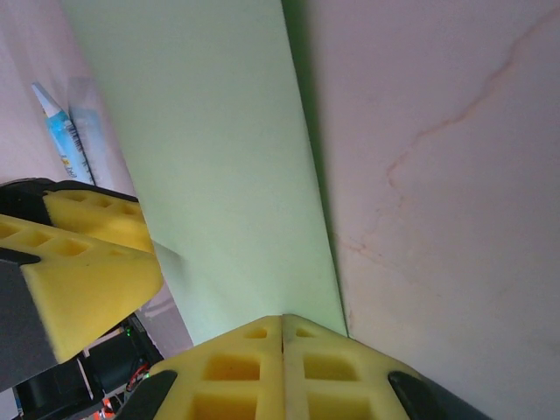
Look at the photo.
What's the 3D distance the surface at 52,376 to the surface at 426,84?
roughly 48.4 centimetres
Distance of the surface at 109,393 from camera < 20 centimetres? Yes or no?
no
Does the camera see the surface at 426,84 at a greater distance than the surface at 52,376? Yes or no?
no
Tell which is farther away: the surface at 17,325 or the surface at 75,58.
the surface at 75,58
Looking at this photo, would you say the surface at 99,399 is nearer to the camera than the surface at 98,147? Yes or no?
no
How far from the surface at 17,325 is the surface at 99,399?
roughly 38.1 centimetres
